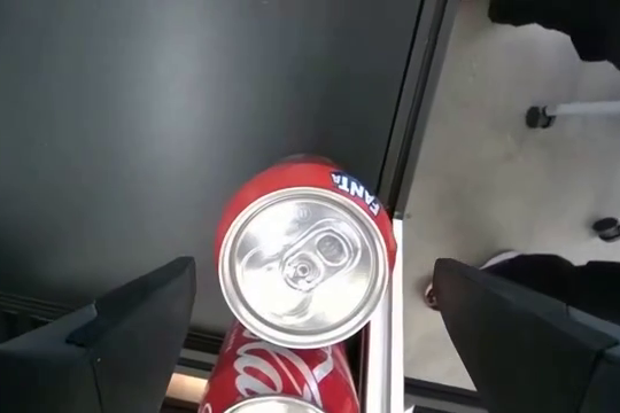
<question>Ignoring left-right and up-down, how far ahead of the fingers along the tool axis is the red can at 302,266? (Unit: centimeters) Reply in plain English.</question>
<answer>About 0.8 cm, forward only.</answer>
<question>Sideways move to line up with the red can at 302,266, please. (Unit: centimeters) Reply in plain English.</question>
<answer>0.3 cm to the left, approximately.</answer>
